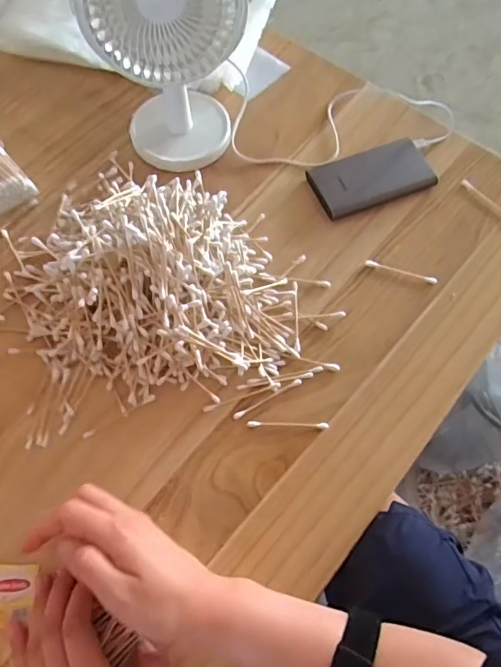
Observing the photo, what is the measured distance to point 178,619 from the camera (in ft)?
1.032

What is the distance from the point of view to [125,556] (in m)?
0.326

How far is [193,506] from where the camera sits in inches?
16.31

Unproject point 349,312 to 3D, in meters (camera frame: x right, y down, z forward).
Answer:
(0.098, -0.021, 0.491)

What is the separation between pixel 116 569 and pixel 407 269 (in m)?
0.384

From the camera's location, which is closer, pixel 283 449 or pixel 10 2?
pixel 283 449

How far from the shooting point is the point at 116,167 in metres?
0.552

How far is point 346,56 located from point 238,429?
1.427m

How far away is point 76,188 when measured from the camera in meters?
0.548

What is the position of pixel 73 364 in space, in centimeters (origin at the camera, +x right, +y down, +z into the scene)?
(-16.6, 2.9, 46.3)

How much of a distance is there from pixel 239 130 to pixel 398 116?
19.8 centimetres

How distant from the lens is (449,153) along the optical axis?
57.6 centimetres

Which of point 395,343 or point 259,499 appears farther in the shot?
point 395,343

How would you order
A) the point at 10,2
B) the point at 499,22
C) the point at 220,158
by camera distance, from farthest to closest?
the point at 499,22 → the point at 10,2 → the point at 220,158

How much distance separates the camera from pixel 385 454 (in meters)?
0.432

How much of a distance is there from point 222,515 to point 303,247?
0.275 metres

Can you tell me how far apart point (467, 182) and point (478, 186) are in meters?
0.017

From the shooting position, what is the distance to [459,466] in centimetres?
86.5

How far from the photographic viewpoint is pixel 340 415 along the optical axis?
0.445 meters

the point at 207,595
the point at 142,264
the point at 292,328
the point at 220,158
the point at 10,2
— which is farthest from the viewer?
the point at 10,2

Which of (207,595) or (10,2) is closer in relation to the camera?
(207,595)

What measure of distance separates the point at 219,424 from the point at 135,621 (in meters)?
0.170

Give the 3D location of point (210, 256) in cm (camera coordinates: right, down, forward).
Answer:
(-3.6, -6.9, 44.4)
